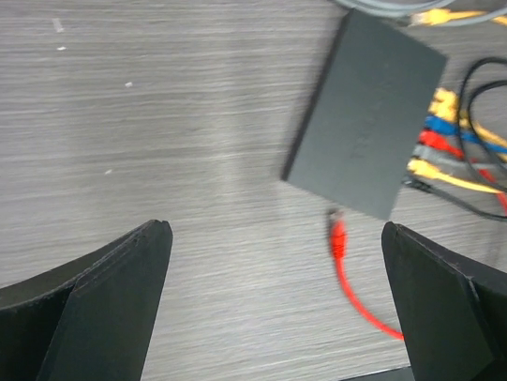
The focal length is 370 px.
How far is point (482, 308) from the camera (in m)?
0.08
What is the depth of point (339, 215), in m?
0.34
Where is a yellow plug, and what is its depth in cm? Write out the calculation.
Location: (445, 104)
Edge pixels: (440, 117), (451, 92)
Apparent span = √((451 - 440)² + (117 - 92)²) = 27 px
Real span ≈ 2.6 cm
Depth = focal length · real span / apparent span = 370 · 2.6 / 27 = 35.6 cm
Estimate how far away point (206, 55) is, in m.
0.31
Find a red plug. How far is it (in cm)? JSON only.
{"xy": [430, 139], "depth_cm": 33.8}
